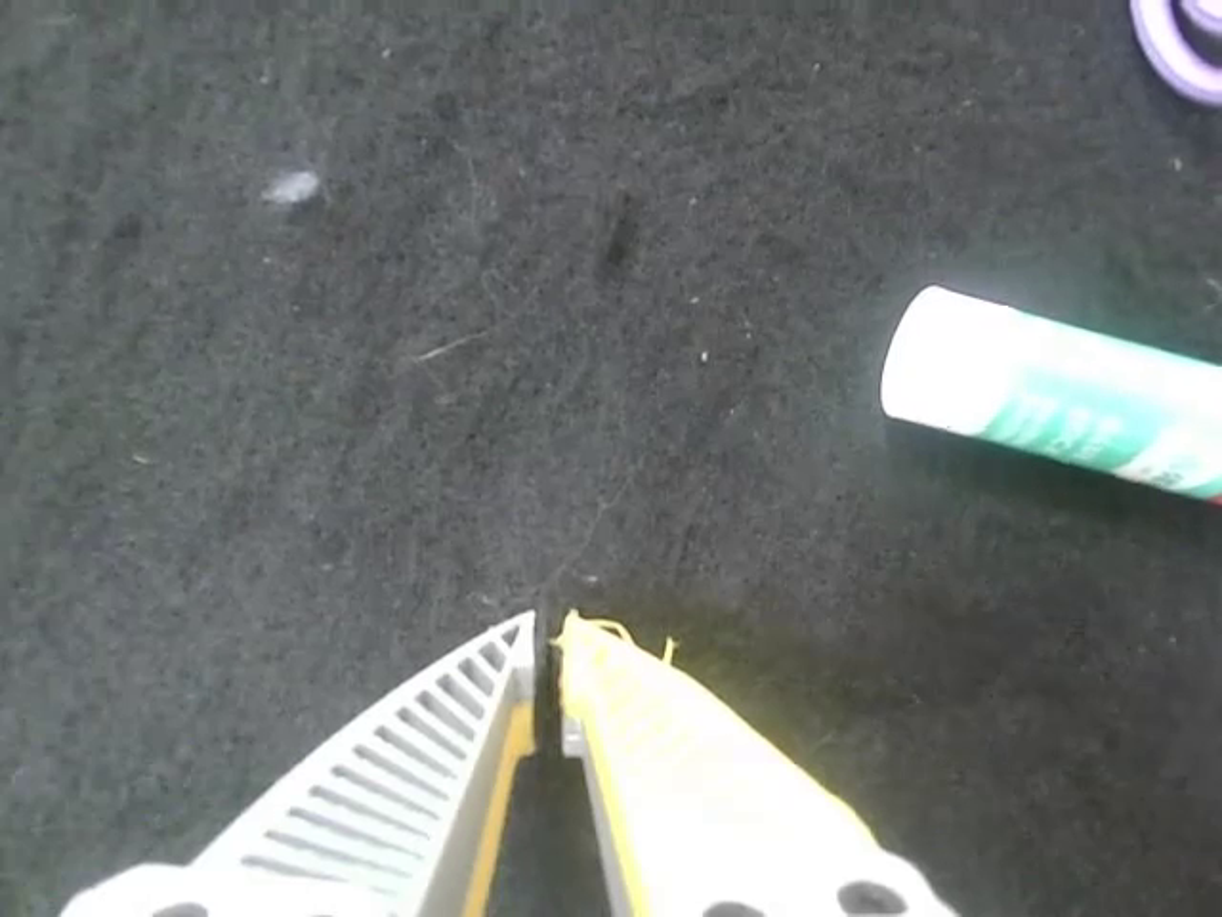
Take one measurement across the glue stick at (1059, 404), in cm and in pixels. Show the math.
Actual size ≈ 2.1 cm
Opposite edges: (1045, 457), (1079, 330)
Size in pixels = √((1079 - 1045)² + (457 - 330)²) = 131 px
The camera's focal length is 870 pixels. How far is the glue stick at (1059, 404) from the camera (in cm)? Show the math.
Depth = focal length · actual size / size in pixels = 870 · 2.1 / 131 = 13.9 cm
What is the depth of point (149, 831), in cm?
15.0
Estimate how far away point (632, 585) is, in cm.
15.3
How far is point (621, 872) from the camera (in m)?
0.087
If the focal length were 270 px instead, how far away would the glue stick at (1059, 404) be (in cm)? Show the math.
Depth = focal length · actual size / size in pixels = 270 · 2.1 / 131 = 4.3 cm
